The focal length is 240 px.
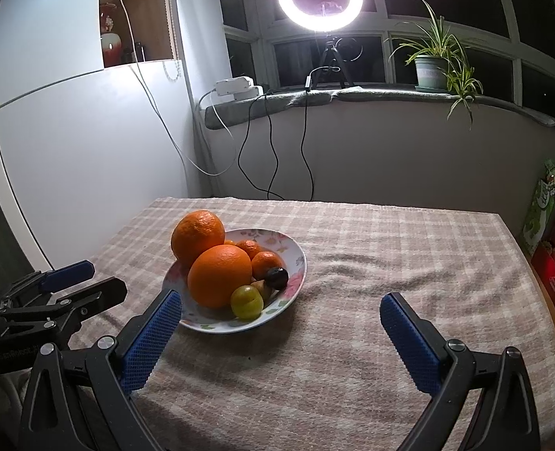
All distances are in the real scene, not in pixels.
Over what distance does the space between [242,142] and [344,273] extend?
1.859ft

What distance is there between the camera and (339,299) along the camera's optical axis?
258 mm

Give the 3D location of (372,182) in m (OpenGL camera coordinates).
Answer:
(0.276, 0.126, -0.657)

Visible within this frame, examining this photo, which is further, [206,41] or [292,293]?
[206,41]

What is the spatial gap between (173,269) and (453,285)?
1.173 ft

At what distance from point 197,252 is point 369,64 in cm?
137.0

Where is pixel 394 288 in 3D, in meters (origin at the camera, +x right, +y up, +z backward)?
(0.136, -0.074, -0.250)

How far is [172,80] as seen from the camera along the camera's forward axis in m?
0.608

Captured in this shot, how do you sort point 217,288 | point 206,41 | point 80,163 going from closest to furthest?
point 217,288 < point 80,163 < point 206,41

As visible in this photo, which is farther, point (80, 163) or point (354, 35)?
point (354, 35)

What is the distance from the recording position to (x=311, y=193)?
0.747 meters

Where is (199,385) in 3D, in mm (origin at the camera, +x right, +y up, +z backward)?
(-75, -151, -183)

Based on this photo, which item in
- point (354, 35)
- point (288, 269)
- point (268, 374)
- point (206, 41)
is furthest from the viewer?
point (354, 35)

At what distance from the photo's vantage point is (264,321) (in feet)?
0.682

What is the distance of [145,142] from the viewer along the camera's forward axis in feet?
1.860

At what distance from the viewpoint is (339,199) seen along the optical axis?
0.727 meters

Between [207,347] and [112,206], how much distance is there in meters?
0.462

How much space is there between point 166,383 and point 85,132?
52.9 cm

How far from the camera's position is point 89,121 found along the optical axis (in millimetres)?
386

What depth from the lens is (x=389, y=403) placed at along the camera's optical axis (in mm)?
142

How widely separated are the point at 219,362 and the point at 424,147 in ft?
2.197

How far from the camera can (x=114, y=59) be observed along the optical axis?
486mm

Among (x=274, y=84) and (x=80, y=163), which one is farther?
(x=274, y=84)
